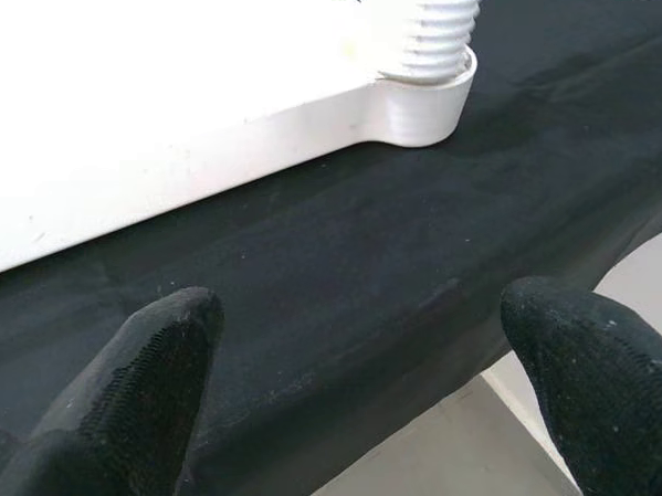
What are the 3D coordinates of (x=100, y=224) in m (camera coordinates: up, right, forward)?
(0.011, -0.110, 0.215)

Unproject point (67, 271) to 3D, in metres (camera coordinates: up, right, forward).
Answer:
(-0.011, -0.120, 0.206)

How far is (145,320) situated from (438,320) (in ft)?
0.51

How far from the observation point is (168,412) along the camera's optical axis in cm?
7.4

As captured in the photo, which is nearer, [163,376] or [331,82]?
[163,376]

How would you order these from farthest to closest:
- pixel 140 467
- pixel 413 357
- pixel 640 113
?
pixel 640 113 > pixel 413 357 > pixel 140 467

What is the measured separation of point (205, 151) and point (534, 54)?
25.9 cm

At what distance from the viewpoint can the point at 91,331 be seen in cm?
18.8

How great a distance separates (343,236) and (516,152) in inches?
4.79

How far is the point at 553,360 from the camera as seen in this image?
0.08 m

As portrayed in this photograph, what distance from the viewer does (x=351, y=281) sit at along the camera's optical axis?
0.21m

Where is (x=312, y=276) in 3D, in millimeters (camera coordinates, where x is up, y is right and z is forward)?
(-13, -9, 210)

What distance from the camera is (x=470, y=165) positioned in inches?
10.08

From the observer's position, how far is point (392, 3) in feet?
0.70

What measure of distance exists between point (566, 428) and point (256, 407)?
0.12m

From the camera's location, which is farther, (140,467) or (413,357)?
(413,357)

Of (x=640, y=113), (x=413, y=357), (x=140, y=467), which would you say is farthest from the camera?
(x=640, y=113)

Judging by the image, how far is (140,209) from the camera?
221 millimetres

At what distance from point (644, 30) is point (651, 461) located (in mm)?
413

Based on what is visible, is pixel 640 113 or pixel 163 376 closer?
pixel 163 376

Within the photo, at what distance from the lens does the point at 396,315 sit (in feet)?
0.66

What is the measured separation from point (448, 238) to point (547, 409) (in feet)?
0.48

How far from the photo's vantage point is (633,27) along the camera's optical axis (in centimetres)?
35.8
